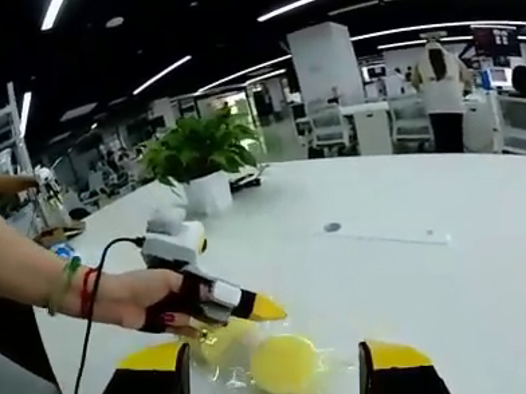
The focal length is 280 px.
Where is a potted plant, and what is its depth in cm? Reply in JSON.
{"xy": [193, 156], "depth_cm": 77.9}
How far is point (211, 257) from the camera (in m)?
0.631
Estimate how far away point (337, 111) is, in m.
3.174
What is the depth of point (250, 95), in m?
5.527
